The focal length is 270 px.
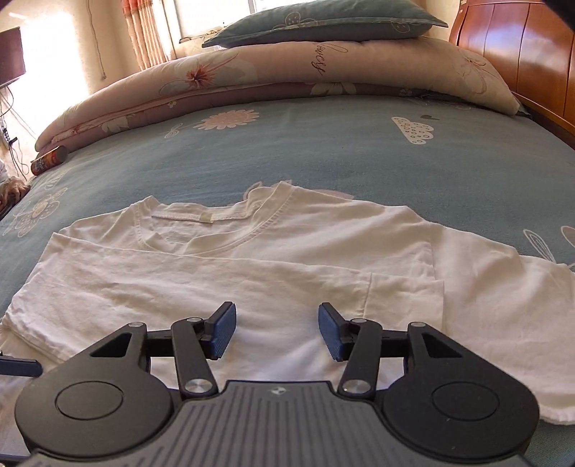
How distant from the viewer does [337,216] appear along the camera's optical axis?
226 millimetres

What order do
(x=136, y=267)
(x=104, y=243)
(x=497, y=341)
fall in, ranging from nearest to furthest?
1. (x=497, y=341)
2. (x=136, y=267)
3. (x=104, y=243)

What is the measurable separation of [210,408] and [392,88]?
0.76 m

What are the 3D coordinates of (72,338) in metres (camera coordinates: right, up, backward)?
(-0.178, -0.079, -0.169)

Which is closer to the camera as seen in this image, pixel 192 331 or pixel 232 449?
pixel 232 449

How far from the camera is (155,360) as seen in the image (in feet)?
0.45

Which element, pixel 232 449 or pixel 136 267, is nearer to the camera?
pixel 232 449

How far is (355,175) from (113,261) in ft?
0.90

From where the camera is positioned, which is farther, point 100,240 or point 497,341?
point 100,240

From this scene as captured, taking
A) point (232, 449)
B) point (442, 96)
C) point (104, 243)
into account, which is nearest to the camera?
point (232, 449)

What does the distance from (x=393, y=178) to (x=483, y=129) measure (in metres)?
0.34

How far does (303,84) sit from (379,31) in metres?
0.28

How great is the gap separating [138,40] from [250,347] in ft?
8.96

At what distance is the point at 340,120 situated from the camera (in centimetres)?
43.8

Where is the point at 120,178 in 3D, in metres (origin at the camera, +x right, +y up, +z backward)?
(-0.273, 0.117, -0.395)

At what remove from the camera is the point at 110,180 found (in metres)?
0.41

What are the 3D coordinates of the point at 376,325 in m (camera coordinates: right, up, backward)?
(0.036, -0.029, -0.091)

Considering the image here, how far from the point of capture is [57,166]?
690 mm

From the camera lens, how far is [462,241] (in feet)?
0.60

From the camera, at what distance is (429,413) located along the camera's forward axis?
0.145ft

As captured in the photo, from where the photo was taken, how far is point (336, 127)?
0.41 metres

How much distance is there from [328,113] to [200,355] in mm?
521

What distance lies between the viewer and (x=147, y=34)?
5.216ft
